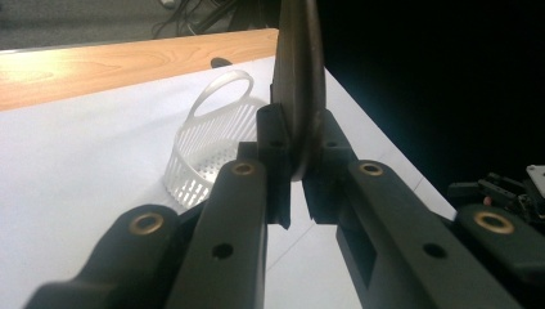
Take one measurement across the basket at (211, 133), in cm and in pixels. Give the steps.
Actual size ≈ 14.6 cm
Edge pixels: (167, 188), (253, 87)
Apparent size = √((253 - 167)² + (188 - 87)²) = 133 px
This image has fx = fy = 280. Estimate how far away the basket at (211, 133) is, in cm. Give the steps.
Distance from the camera = focal length × actual size / apparent size = 280 × 14.6 / 133 = 30.7 cm
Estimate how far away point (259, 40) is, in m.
0.620
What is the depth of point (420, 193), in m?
0.565
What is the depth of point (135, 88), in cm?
37.7
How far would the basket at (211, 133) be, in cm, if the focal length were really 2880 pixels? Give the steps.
Distance from the camera = focal length × actual size / apparent size = 2880 × 14.6 / 133 = 316.2 cm
